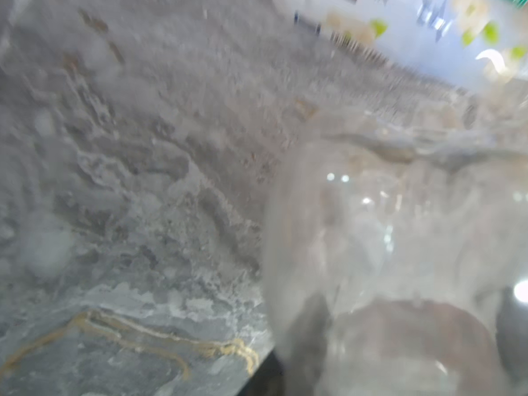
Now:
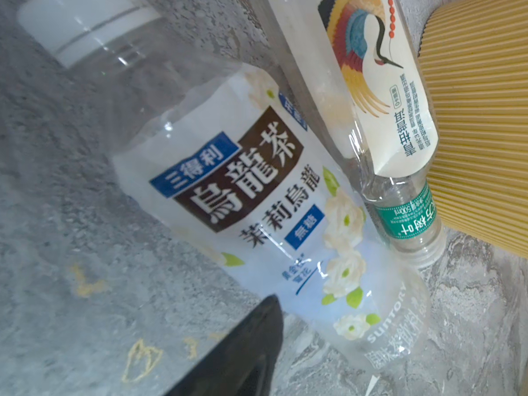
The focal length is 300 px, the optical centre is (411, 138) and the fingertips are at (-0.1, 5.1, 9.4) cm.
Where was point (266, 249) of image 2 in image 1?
[395, 0]
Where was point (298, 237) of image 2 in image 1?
out of view
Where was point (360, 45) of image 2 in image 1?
out of view
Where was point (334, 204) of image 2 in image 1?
out of view
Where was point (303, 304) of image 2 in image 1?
[446, 50]
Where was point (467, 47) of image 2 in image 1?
out of view
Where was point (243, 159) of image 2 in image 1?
out of view
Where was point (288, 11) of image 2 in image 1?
out of view
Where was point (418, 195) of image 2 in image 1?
out of view
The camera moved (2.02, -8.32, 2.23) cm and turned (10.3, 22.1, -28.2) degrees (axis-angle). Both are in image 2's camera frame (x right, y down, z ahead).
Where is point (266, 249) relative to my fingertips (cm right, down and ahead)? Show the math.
Same point in image 1: (395, 0)
Lens distortion: small
Without the rotation = (395, 0) rotated by (-10.3, -22.1, 28.2) degrees = (337, 35)
Shift in y = 35 − 249 = -214 px
Pixels from centre = 35 − 138 = -103 px
Depth = (focal length × move down − pixels from centre × move ahead) / shift = (300 × (-8.32) − (-103) × 2.23) / (-214) = (-2496 − (-229.69)) / (-214) = -2266.31 / (-214) = 10.6 cm
Right of the camera ≈ -5.1 cm
Down from the camera ≈ 3.7 cm
From the fingertips = (right, down, depth) − fingertips = (-5.1, 3.7, 10.6) − (-0.1, 5.1, 9.4) = (-5.0, -1.4, 1.2) cm
Between the fingers? no
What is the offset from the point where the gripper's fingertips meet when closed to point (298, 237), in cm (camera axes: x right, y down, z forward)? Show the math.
Same point in image 1: out of view, so can't triangulate
Estimated depth ≈ 12.0 cm
Right of the camera ≈ -4.5 cm
Down from the camera ≈ 3.7 cm
From the fingertips = (right, down, depth) − fingertips = (-4.5, 3.7, 12.0) − (-0.1, 5.1, 9.4) = (-4.4, -1.4, 2.6) cm
Between the fingers? no
